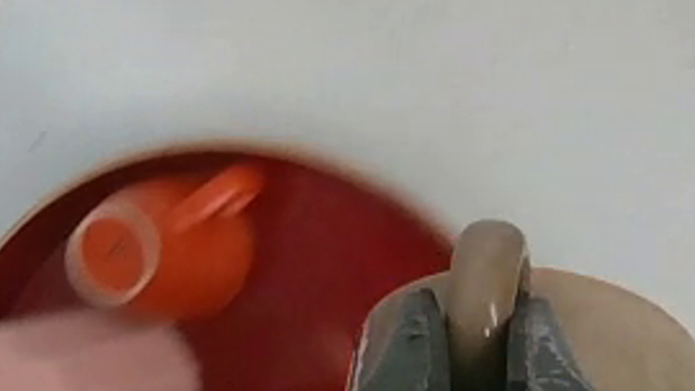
If you stood opposite the camera facing the lens, which side is the orange mug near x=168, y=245 on, right or left?
Answer:
Right
Turn this picture through a full turn: is the orange mug then on the left or right of it?
Answer:
Left
